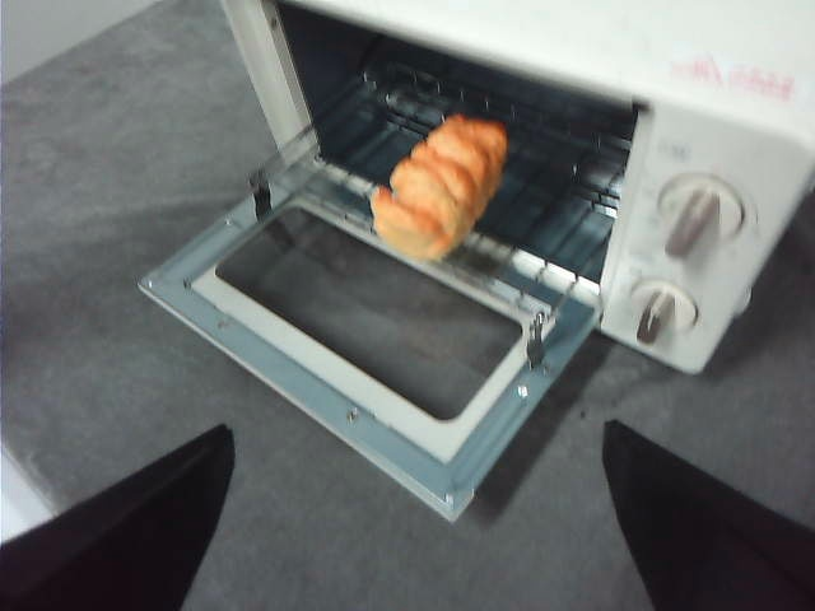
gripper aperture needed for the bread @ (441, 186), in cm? 5.9
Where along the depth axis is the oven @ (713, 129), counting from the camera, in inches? 9.1
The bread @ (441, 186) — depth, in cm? 33.9
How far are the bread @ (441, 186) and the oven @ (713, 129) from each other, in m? 0.150
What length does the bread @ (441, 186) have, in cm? 10.5
